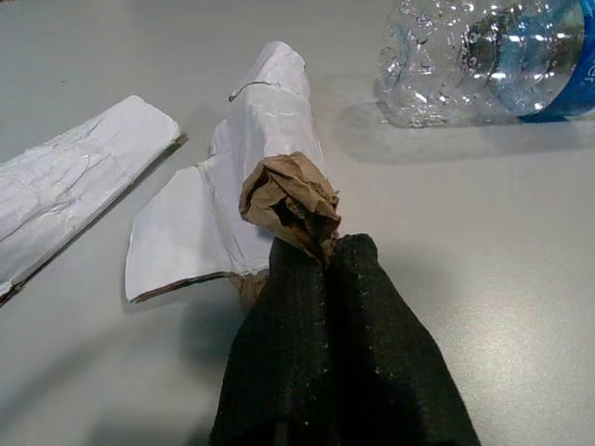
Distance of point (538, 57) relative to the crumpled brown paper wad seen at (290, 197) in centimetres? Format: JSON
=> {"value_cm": 13.8}
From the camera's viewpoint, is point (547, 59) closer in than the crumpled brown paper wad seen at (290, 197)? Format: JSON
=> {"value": false}
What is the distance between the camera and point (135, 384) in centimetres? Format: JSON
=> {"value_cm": 9.9}
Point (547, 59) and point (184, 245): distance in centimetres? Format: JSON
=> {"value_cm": 16.0}
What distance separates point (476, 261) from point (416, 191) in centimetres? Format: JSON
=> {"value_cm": 3.6}
